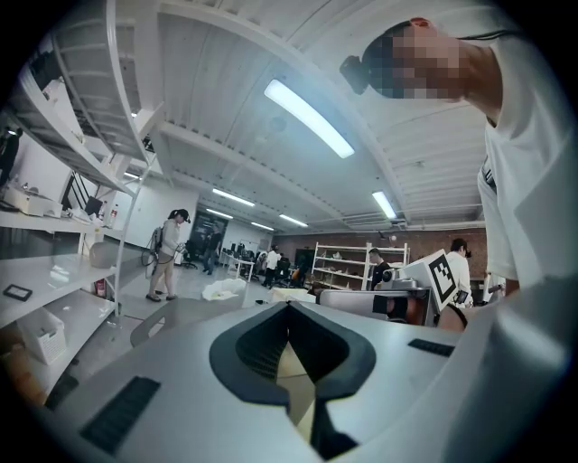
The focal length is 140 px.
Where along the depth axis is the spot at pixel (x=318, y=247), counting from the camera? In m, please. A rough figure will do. 5.08
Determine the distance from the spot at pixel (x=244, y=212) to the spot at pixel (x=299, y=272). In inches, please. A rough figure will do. 123
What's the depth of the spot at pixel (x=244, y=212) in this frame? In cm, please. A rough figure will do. 522
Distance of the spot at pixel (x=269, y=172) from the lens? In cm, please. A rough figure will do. 286
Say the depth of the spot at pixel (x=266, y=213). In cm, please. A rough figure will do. 513
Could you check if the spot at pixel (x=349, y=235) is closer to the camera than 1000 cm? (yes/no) yes
